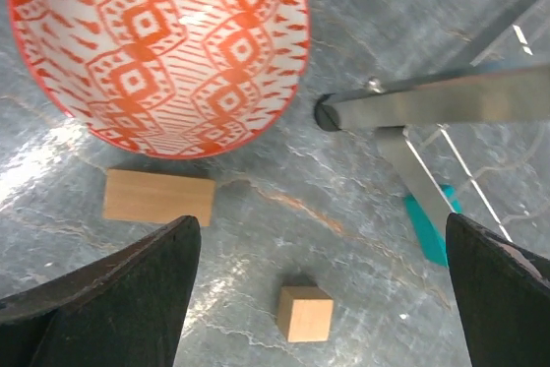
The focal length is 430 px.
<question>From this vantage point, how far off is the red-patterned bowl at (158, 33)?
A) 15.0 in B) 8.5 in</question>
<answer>B</answer>
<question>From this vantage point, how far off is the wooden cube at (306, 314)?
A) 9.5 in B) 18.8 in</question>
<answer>A</answer>
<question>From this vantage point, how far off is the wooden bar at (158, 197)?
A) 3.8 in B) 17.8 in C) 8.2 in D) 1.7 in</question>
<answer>C</answer>
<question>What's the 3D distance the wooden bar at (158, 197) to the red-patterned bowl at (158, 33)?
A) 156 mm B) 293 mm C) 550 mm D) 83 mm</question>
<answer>D</answer>
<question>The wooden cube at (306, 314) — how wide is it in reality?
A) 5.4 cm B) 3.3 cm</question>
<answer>B</answer>
